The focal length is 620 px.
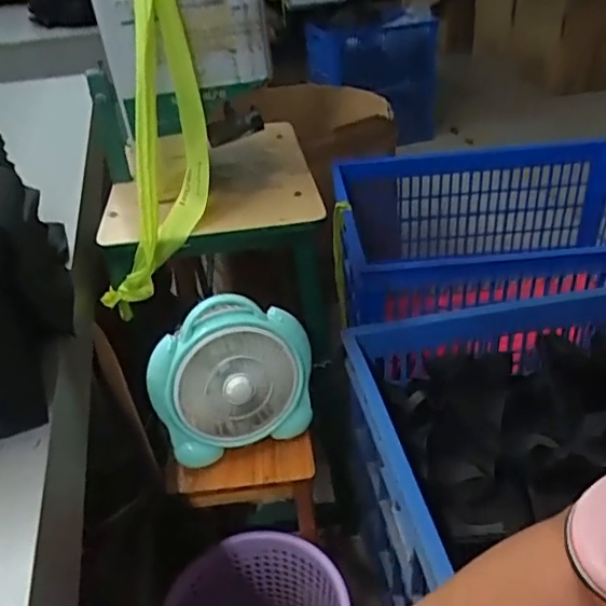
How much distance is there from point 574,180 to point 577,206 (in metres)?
0.078

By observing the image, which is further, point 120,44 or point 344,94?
point 344,94

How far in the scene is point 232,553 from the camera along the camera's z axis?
3.183 feet

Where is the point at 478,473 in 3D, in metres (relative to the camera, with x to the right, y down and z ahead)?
(0.271, 0.264, 0.954)

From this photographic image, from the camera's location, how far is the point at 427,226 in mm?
1787

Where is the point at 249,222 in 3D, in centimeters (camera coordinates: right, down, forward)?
(-7.7, -11.6, 88.7)

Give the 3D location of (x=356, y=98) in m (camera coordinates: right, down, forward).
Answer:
(0.147, -0.564, 1.701)

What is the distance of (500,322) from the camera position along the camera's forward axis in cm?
113.1

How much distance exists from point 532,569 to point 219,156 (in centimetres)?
79.0

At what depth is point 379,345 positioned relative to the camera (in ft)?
3.573

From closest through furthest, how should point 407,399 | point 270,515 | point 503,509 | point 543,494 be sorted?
1. point 543,494
2. point 503,509
3. point 407,399
4. point 270,515

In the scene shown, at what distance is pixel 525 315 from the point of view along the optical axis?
113.2 cm

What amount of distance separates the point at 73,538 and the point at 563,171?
166.7 cm

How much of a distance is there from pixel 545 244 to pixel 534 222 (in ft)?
0.263

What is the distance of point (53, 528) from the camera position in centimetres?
57.9

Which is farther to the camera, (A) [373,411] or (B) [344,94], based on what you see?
(B) [344,94]

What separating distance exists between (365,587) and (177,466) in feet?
1.683

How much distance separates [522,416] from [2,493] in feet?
2.459

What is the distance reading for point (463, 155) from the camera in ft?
5.381

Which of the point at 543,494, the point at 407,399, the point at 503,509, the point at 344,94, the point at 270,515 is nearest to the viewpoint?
the point at 543,494

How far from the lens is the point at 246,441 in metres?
0.938

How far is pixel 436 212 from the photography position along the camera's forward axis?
1830 mm
